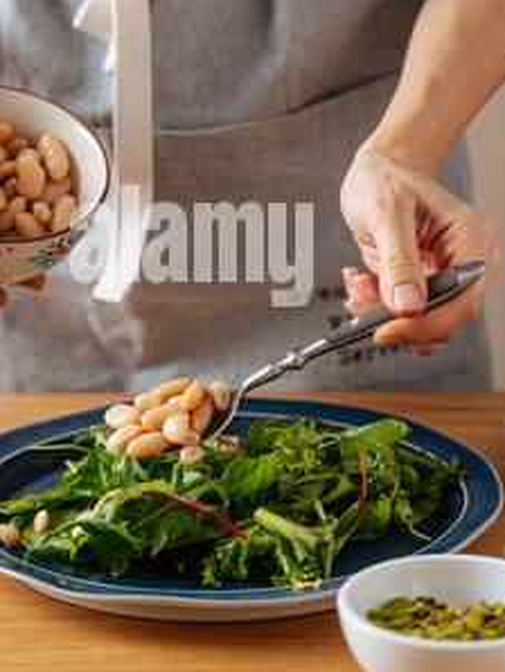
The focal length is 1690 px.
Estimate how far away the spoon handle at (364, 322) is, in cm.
113.6
